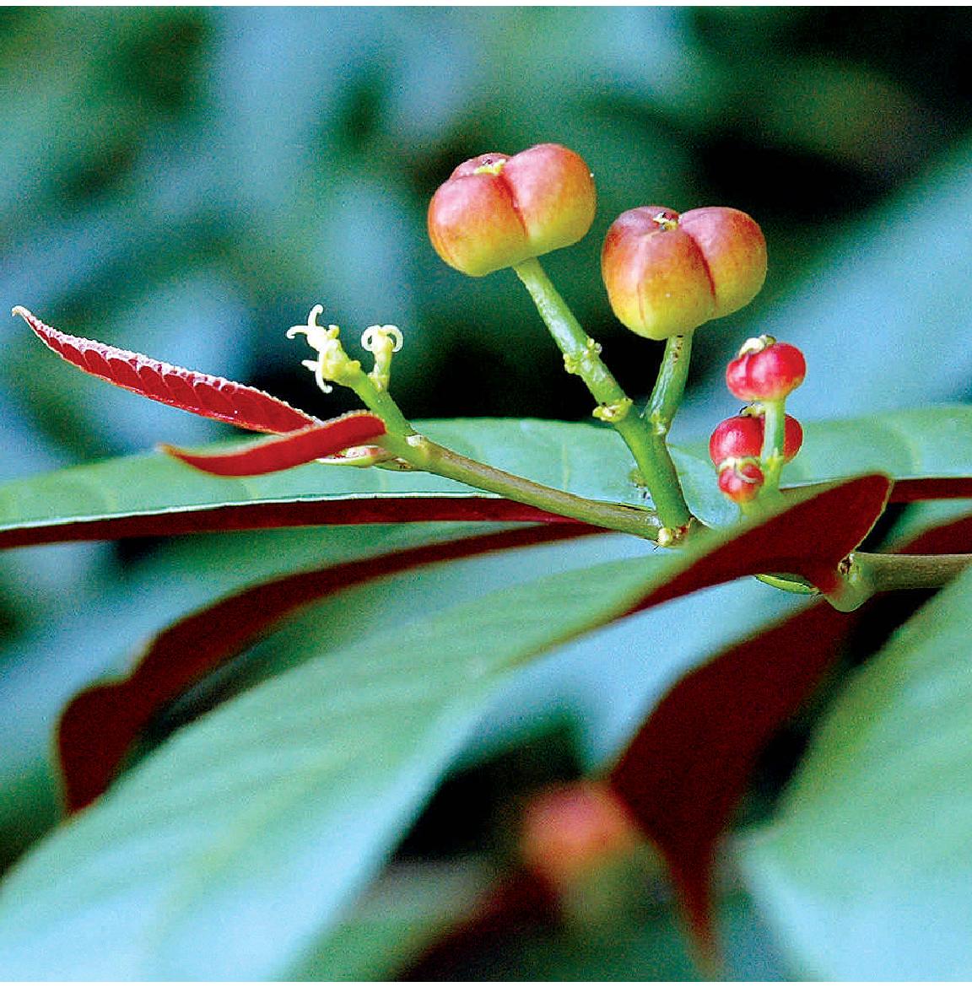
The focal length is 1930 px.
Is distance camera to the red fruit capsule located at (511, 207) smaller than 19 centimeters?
yes

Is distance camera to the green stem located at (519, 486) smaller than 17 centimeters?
yes

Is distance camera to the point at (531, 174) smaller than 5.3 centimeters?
no

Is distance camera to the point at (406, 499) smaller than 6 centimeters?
no

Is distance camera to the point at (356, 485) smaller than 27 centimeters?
yes

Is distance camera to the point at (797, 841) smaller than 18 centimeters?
yes

